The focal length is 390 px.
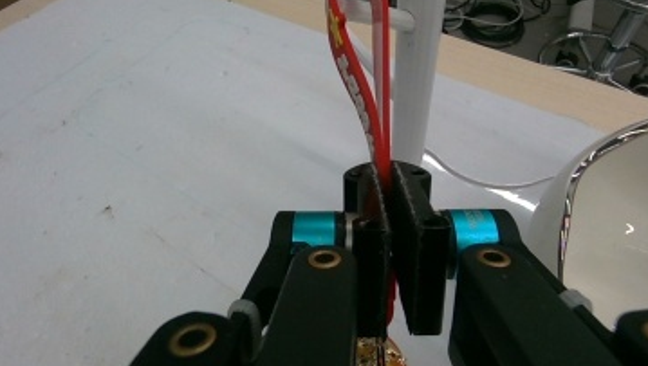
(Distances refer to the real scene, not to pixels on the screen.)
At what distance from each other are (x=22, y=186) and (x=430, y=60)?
31.7cm

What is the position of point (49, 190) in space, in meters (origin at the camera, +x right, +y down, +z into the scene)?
(-0.208, 0.006, 0.307)

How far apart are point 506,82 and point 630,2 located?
2.098ft

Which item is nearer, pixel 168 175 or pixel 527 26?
pixel 168 175

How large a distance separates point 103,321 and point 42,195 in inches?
4.94

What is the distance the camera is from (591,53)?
111.8 centimetres

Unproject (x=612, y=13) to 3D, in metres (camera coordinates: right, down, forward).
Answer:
(0.916, -0.538, 1.190)

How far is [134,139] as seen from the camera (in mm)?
328

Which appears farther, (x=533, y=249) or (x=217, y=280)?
(x=217, y=280)

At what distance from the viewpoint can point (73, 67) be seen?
39.4 cm

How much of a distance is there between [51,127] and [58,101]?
0.032 metres

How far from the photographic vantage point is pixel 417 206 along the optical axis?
0.279 feet

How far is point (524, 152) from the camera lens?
0.916 ft

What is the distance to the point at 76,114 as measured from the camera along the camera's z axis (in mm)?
354

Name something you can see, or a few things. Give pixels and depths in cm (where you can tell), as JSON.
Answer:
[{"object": "red strap", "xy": [361, 101]}, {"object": "white stand", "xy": [421, 56], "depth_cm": 17.5}]

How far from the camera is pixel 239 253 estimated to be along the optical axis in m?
0.259

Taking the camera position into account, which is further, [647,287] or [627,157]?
[647,287]

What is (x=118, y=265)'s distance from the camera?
263mm
